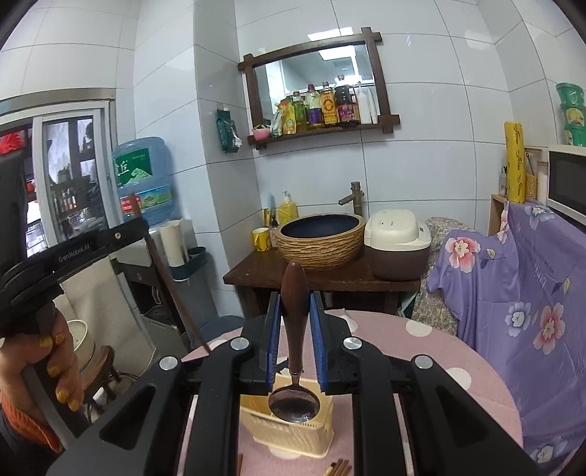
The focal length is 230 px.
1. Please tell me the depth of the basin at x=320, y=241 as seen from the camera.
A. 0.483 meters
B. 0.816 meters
B.
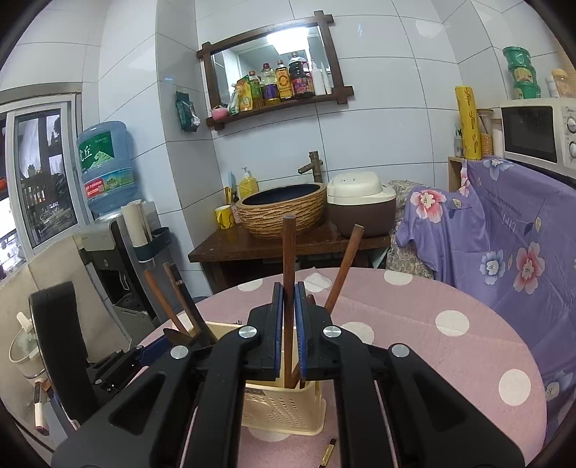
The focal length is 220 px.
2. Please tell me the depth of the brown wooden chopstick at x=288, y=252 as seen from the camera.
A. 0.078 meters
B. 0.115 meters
B.
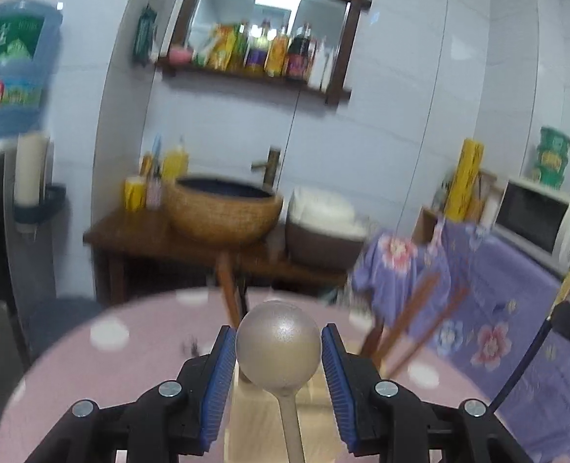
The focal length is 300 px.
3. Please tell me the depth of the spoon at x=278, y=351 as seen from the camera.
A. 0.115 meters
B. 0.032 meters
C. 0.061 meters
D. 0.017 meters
A.
